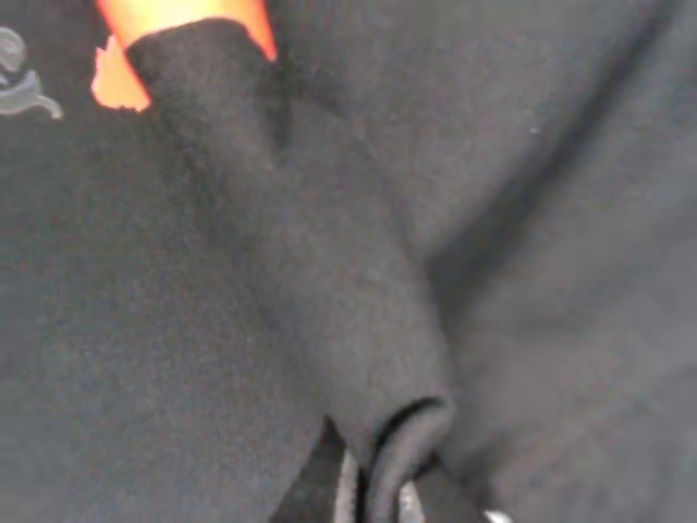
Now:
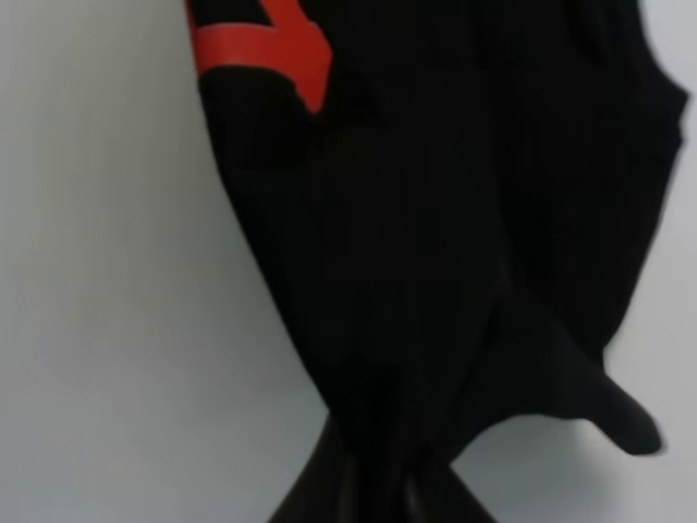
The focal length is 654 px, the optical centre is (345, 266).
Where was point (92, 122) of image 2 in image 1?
out of view
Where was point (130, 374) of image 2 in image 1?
out of view
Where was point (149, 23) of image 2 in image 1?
out of view
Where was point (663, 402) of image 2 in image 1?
out of view
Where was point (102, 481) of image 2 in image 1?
out of view
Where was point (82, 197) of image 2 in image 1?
out of view
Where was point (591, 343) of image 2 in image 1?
out of view
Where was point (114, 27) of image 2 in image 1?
out of view
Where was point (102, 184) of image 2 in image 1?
out of view
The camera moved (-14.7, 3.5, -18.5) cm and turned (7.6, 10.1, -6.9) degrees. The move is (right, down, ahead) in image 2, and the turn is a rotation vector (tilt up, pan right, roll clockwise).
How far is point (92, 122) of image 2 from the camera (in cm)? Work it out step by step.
In image 1: out of view, so can't triangulate
Depth ≈ 26.6 cm
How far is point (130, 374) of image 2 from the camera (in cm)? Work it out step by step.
In image 1: out of view, so can't triangulate
Depth ≈ 28.5 cm
